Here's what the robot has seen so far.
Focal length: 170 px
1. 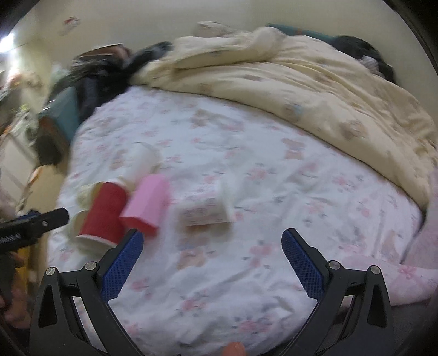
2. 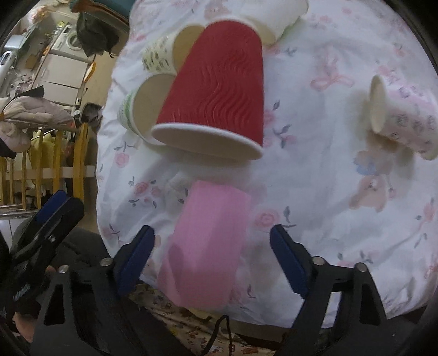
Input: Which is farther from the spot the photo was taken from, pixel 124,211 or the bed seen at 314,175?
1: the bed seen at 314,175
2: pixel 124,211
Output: 2
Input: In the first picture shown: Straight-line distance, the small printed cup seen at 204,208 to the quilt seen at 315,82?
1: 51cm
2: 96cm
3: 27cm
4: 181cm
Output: 1
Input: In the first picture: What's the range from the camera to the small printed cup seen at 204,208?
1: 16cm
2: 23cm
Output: 2
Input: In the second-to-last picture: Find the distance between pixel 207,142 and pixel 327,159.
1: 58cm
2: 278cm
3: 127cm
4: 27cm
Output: 4
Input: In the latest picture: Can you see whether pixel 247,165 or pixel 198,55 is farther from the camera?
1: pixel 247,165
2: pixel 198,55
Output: 1
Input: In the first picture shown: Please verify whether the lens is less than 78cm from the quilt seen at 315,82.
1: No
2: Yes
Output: 2
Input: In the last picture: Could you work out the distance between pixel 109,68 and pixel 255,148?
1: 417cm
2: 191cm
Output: 2
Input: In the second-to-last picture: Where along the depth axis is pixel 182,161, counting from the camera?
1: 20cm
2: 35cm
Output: 2
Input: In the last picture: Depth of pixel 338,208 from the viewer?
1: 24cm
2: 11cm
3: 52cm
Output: 2
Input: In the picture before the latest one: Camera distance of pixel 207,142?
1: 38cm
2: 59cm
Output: 1
